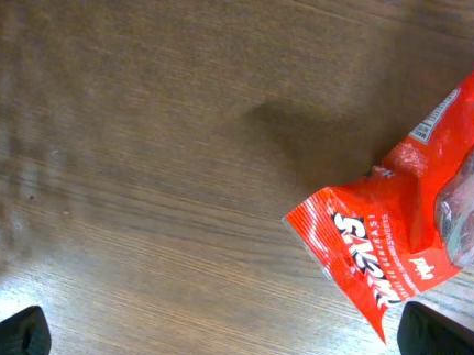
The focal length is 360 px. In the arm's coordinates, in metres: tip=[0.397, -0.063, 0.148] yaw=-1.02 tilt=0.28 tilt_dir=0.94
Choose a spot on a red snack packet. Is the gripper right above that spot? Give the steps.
Red snack packet: at (395, 229)
Where the gripper would land: (249, 204)
Error right in the picture ≈ 0.078 m
Error up in the picture ≈ 0.001 m
Picture right, in the arm's axes = (cos(yaw), sin(yaw)) = (cos(-1.02), sin(-1.02)) = (0.523, -0.852)
Picture up, in the arm's axes = (-sin(yaw), cos(yaw)) = (0.852, 0.523)
Move = error right × picture right + error up × picture up = 0.078 × (0.523, -0.852) + 0.001 × (0.852, 0.523) = (0.042, -0.066) m
Target = tip + move = (0.397, -0.063) + (0.042, -0.066) = (0.439, -0.129) m
Distance to move = √(0.042² + (-0.066)²) = 0.078 m
Lined up (within 0.02 m)? 0.078 ≥ 0.02, so no
